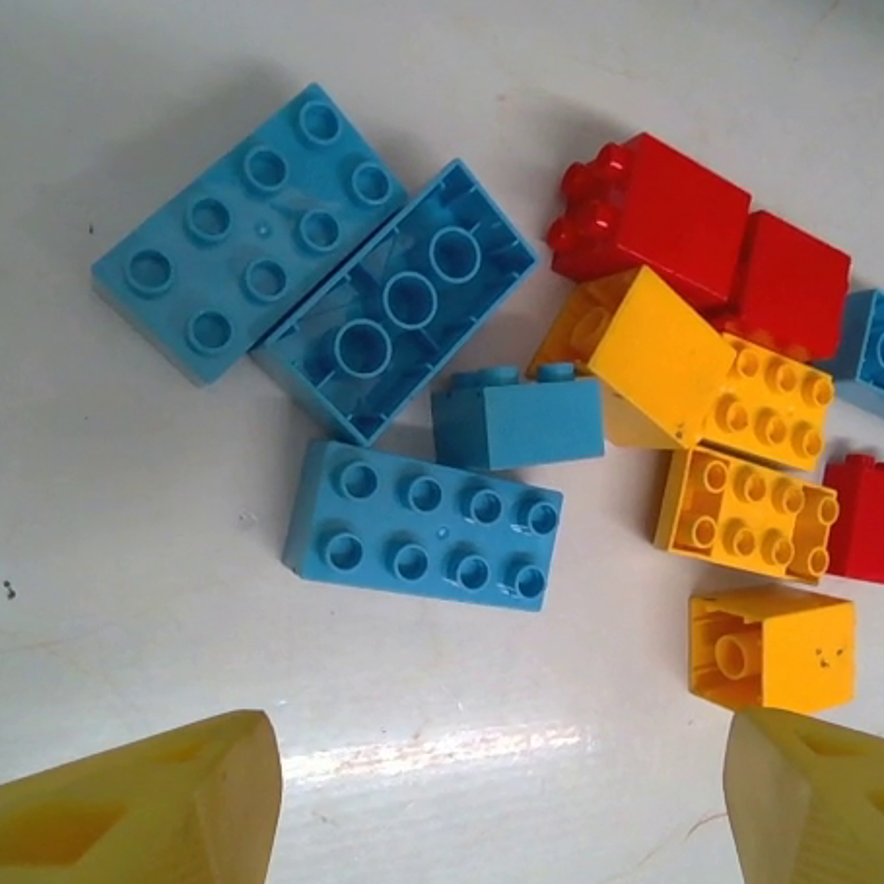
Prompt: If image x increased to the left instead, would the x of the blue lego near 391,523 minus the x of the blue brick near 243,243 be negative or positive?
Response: negative

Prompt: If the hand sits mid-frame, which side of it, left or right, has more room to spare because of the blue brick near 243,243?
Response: right

